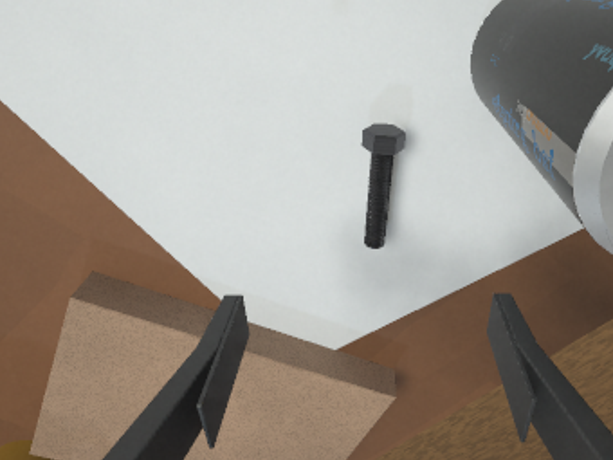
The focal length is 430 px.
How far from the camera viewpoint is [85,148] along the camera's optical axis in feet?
0.79

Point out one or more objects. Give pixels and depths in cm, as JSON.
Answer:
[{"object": "bolt", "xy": [381, 170], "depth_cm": 21.0}, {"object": "box", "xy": [267, 417], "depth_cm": 31.6}]

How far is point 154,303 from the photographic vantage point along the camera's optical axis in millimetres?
285

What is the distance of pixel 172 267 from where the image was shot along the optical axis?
0.922 ft

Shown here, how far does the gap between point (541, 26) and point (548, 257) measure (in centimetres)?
16.7

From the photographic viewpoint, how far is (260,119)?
0.22m

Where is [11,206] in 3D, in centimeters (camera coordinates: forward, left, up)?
(26.7, 15.6, 1.7)

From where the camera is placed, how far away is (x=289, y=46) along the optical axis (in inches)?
7.65

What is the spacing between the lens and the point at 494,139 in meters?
0.21

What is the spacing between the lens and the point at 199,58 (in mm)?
204

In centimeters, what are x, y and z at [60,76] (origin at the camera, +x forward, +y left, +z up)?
(21.9, 11.3, 7.6)

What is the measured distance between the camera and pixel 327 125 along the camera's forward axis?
0.21m
